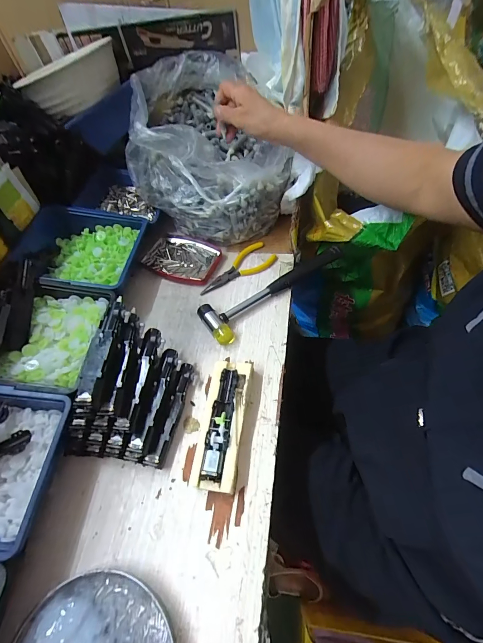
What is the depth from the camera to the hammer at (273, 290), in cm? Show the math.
Edge pixels: (199, 319), (341, 255)
True size across the view ≈ 22.2 cm
Size in the image = sqrt((341 - 199)^2 + (319 - 255)^2) = 156 px
Focal length ≈ 320 px
Depth = focal length * true size / size in the image = 320 * 22.2 / 156 = 45.5 cm
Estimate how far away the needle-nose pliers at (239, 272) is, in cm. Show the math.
Edge pixels: (200, 294), (277, 256)
True size across the view ≈ 13.1 cm
Size in the image = sqrt((277 - 200)^2 + (294 - 256)^2) = 86 px
Depth = focal length * true size / size in the image = 320 * 13.1 / 86 = 48.7 cm
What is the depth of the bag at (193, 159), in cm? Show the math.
Edge pixels: (213, 51), (214, 245)
True size across the view ≈ 31.4 cm
Size in the image = sqrt((214 - 213)^2 + (245 - 51)^2) = 194 px
Depth = focal length * true size / size in the image = 320 * 31.4 / 194 = 51.8 cm
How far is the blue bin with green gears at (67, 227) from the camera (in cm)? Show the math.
Edge pixels: (18, 241), (134, 259)
True size across the view ≈ 17.6 cm
Size in the image = sqrt((134 - 18)^2 + (259 - 241)^2) = 117 px
Depth = focal length * true size / size in the image = 320 * 17.6 / 117 = 48.1 cm
